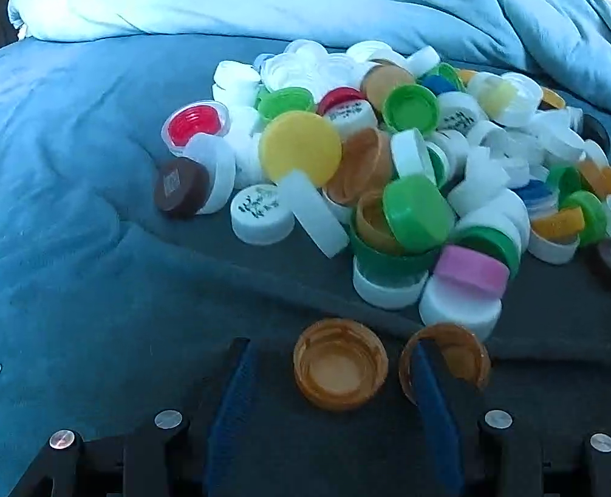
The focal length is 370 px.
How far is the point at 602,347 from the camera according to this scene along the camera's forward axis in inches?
4.71

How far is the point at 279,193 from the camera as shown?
0.168 meters

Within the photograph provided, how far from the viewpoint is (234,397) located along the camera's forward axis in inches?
3.53

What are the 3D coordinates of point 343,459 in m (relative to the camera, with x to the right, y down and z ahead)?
(0.011, 0.065, 0.101)

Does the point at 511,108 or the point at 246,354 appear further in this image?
the point at 511,108

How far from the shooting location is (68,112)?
0.295m

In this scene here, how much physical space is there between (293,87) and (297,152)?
52mm

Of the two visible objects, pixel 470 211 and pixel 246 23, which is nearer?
pixel 470 211

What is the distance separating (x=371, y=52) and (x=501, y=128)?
0.102 meters

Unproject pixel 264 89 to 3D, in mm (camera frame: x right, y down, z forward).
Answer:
(-28, -104, 227)

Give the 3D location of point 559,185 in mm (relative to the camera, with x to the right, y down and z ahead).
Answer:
(138, -35, 168)

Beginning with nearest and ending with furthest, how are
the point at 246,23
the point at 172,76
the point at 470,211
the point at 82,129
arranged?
the point at 470,211
the point at 82,129
the point at 172,76
the point at 246,23

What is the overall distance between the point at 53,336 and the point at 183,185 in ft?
0.300

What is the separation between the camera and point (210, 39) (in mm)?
437

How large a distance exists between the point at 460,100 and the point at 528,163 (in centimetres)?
5.4

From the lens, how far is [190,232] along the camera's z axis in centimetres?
16.8

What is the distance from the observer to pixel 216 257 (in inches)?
6.25

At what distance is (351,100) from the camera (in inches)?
7.70

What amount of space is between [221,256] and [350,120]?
9.5 centimetres

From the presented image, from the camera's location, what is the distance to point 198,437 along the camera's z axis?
7.1 cm

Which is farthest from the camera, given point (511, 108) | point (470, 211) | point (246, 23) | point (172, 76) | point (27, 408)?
point (246, 23)

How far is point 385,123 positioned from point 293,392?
0.139 metres

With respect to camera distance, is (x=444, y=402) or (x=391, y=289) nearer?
(x=444, y=402)
